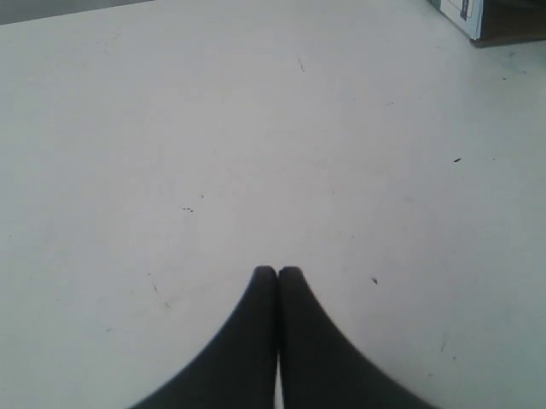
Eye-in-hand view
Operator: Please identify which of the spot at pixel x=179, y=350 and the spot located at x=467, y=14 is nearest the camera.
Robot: spot at pixel x=179, y=350
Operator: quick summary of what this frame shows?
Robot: A scuffed pale tabletop with dark pointed gripper fingers at the bottom edge and part of a white and brown object at the top right corner.
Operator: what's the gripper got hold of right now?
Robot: Nothing visible
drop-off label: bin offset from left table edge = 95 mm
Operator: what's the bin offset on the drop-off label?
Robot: 95 mm
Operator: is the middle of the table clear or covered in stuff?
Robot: The middle of the table is clear, with just some small dark marks on the surface.
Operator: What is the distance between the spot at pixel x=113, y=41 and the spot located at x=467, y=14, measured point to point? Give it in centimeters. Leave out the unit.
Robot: 42.5
